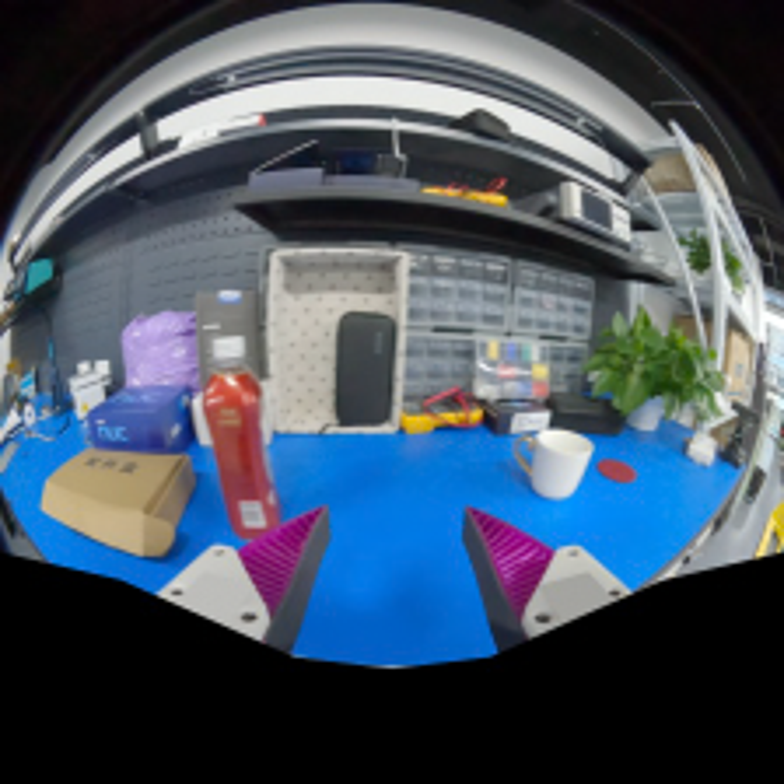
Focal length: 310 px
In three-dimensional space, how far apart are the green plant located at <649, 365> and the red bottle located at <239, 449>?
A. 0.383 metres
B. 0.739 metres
B
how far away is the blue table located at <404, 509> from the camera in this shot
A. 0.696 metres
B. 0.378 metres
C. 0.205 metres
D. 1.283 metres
B
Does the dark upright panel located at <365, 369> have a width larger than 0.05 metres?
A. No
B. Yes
B
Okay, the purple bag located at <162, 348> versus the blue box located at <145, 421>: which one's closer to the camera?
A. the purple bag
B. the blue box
B
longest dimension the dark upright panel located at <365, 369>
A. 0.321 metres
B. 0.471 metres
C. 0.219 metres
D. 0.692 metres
C
